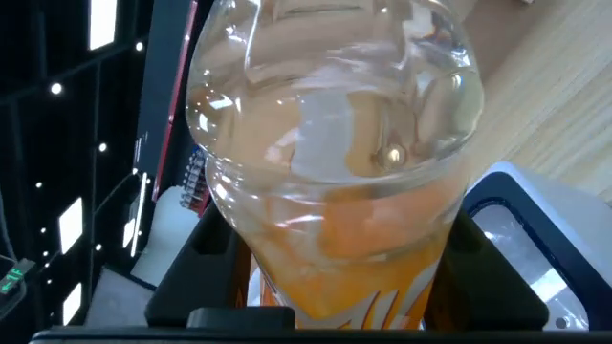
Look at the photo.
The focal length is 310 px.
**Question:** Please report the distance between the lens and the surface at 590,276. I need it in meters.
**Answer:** 0.114 meters

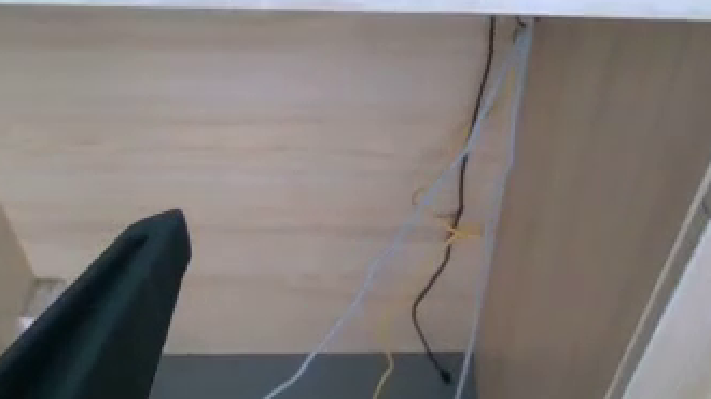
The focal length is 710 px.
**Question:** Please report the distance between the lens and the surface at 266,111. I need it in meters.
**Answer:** 0.972 meters

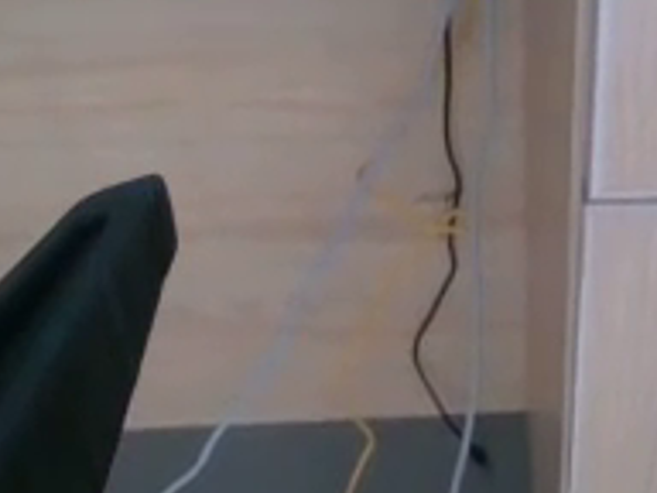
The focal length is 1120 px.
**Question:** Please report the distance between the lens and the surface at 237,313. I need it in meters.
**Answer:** 1.214 meters

